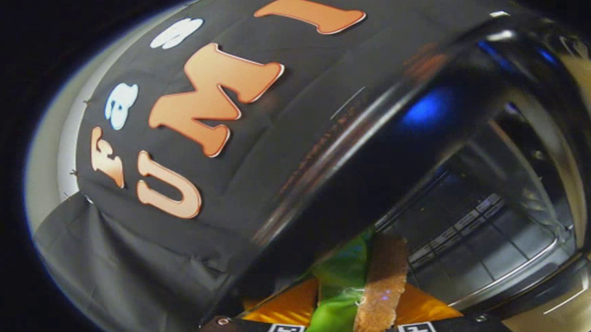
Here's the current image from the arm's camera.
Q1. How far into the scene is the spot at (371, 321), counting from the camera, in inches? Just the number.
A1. 2.5

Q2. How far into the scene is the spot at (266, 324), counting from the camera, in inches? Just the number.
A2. 2.5

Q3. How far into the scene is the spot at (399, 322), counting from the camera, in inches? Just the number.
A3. 2.4

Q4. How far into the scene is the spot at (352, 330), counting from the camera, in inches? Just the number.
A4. 2.5

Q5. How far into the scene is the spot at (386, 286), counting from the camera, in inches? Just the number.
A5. 2.9

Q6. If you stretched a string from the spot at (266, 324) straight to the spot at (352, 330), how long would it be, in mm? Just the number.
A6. 35

